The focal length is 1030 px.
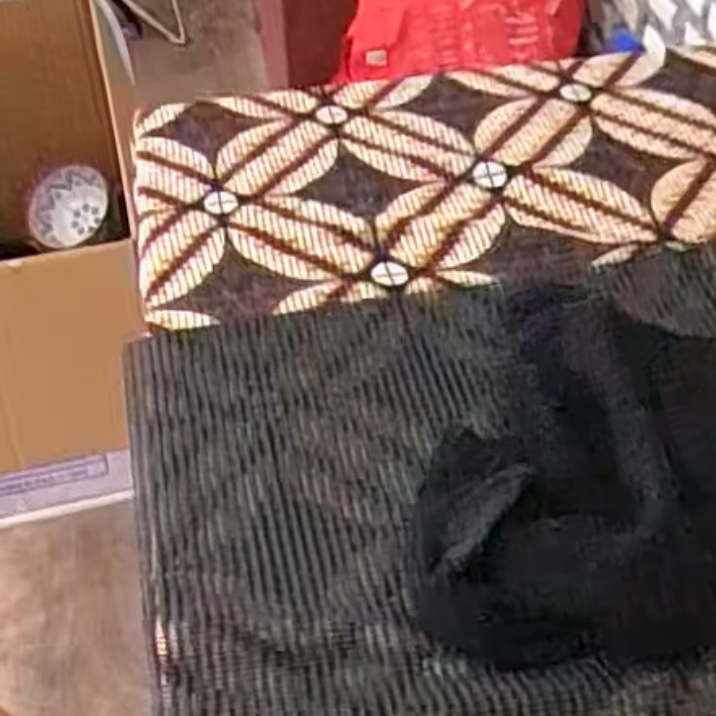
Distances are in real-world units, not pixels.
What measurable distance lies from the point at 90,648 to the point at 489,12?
3.713 feet

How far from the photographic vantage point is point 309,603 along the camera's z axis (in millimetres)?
551

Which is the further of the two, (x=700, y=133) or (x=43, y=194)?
(x=43, y=194)

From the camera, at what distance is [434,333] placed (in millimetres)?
690

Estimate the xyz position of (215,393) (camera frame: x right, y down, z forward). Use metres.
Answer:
(-0.091, 0.023, 0.655)

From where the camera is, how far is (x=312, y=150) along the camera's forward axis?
0.822m

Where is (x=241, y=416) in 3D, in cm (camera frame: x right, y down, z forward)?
(-7.3, 3.7, 64.1)

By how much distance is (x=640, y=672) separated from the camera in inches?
20.34

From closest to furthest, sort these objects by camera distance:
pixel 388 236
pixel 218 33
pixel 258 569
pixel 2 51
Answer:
pixel 258 569, pixel 388 236, pixel 2 51, pixel 218 33

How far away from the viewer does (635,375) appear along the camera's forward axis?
2.065ft

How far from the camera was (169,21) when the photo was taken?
7.942ft

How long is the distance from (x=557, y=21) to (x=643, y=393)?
3.872ft

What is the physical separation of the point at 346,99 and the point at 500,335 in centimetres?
29.5

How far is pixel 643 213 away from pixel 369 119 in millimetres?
239

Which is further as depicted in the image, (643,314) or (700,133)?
(700,133)

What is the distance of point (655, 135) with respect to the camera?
84.3cm

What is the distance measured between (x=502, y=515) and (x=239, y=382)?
206mm

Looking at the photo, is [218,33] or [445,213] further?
[218,33]

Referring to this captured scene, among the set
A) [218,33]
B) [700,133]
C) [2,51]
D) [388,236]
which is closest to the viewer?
[388,236]

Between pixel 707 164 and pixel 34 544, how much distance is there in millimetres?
1076

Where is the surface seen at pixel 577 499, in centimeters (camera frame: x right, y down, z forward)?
(11.3, 7.3, 53.2)

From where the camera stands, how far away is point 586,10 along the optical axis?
1.648 metres

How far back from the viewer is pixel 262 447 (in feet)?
2.061
